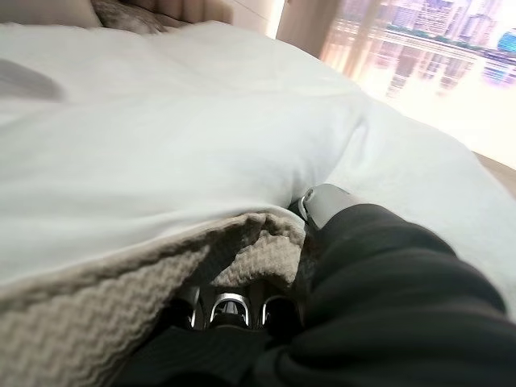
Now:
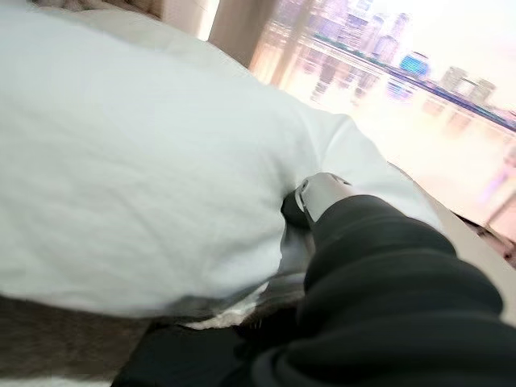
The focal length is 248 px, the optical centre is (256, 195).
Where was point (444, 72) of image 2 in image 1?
out of view
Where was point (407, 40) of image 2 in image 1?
[505, 16]
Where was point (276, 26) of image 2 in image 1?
[343, 24]
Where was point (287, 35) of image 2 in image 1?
[355, 32]
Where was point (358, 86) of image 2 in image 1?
[445, 75]
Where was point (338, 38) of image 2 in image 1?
[415, 25]
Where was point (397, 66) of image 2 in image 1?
[495, 47]
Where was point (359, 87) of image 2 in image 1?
[447, 76]
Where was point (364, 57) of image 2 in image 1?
[451, 42]
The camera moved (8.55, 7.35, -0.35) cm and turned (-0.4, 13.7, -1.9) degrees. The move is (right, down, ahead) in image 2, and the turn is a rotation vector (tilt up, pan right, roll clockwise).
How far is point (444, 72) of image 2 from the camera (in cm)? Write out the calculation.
Match in image 1: out of view, so can't triangulate
Depth ~ 216.6 cm
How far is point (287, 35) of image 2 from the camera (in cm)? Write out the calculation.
Match in image 1: (355, 32)
Lens distortion: small
With the camera's turn undone = (355, 32) rotated by (0.4, -13.7, 1.9) degrees = (296, 42)
Parallax in x = 296 - 287 = 9 px, too small to triangulate
Depth ~ 244.4 cm
